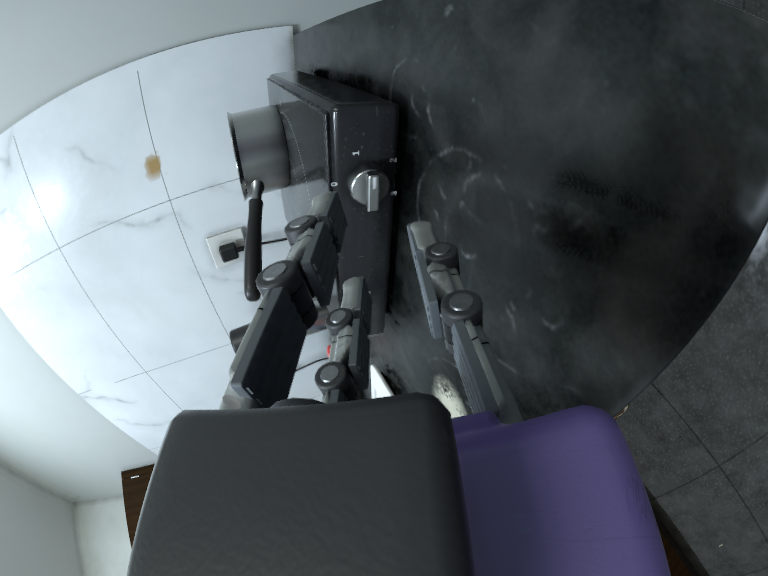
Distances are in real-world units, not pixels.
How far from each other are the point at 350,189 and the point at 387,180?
30 millimetres

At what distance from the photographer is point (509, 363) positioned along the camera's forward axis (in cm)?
20.4

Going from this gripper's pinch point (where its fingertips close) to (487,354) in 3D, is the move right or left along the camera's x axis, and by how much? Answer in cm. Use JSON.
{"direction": "right", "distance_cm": 3.2}

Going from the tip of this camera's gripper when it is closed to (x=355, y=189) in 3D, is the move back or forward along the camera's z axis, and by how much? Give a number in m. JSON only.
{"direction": "forward", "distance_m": 0.081}

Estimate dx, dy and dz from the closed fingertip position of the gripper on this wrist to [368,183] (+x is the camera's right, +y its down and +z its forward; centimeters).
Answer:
(-1.2, -6.7, 6.9)

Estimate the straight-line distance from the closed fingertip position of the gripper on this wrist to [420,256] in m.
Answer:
0.022

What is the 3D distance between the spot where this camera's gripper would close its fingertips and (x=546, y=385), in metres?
0.129

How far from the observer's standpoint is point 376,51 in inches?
8.74

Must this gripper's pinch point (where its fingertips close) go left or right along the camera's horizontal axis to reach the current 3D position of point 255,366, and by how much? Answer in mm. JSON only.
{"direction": "left", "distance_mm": 30}

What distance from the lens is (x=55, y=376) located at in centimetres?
53.0

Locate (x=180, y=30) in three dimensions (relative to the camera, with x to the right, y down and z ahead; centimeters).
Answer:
(-35.0, -44.3, 32.0)

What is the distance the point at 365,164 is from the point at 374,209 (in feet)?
0.121

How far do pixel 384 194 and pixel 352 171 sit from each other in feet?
0.105

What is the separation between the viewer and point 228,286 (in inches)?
27.29

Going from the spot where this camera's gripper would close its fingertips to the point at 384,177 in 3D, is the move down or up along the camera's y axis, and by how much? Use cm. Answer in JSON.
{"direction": "up", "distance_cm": 7.5}

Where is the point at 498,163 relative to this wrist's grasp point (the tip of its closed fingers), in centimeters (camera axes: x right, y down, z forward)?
(6.5, -6.0, 0.5)

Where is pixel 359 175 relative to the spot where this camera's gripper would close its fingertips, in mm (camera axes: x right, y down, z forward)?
(-19, -75, 73)

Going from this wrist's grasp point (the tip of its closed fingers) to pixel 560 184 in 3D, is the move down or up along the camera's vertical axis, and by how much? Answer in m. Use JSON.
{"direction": "up", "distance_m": 0.038}

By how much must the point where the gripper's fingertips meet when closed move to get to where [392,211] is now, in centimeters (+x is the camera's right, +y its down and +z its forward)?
(0.8, -5.9, 12.6)

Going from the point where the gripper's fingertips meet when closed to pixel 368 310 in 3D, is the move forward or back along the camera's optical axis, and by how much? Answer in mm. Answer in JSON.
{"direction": "forward", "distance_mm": 20}
